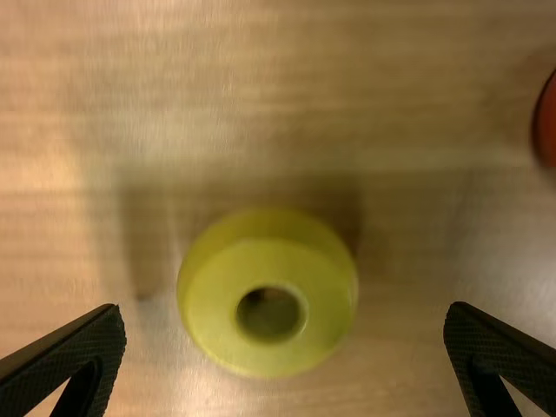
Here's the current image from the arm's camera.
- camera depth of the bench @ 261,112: 86 mm
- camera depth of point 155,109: 85 mm
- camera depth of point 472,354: 70 mm
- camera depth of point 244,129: 88 mm
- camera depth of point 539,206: 99 mm
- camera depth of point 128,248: 98 mm
